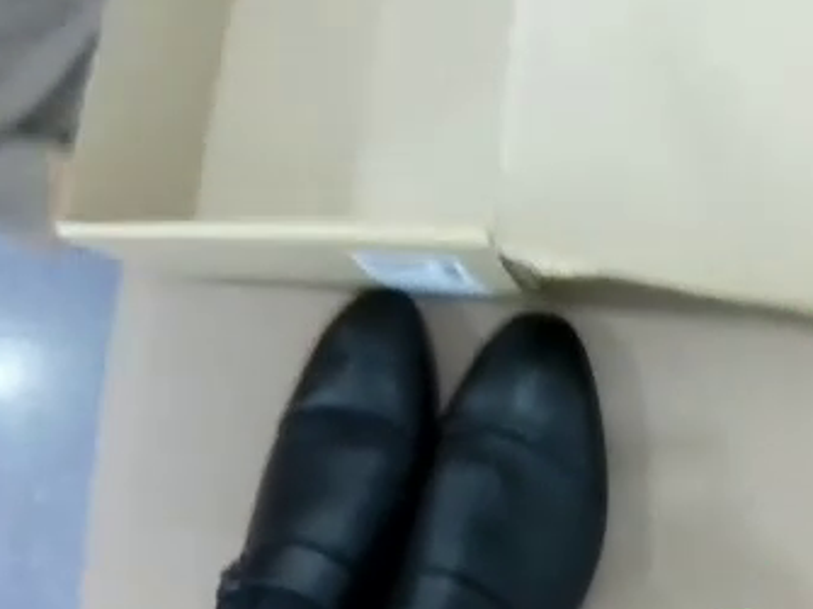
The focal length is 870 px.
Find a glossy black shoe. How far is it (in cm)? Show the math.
Location: (306, 593)
Edge pixels: (247, 537), (393, 575)
Apparent span = √((393 − 247)² + (575 − 537)²) = 151 px
Real span ≈ 7.2 cm
Distance = focal length × real span / apparent span = 870 × 7.2 / 151 = 41.5 cm
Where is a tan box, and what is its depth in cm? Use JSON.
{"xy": [440, 42], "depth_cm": 46.7}
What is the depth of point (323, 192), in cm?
48.0
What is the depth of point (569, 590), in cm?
40.0
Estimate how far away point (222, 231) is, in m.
0.38
